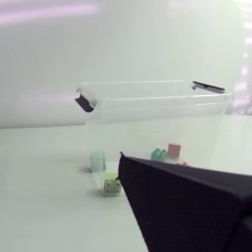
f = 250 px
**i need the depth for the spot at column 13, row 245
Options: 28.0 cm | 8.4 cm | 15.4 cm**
28.0 cm

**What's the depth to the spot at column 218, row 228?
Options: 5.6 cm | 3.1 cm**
5.6 cm

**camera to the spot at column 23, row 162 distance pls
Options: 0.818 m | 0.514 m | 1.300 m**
0.514 m

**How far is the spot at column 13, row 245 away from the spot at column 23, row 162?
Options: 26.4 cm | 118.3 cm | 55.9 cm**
26.4 cm

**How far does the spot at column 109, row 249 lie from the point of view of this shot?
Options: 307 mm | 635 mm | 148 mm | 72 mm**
307 mm

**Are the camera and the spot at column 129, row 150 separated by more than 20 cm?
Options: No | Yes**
Yes

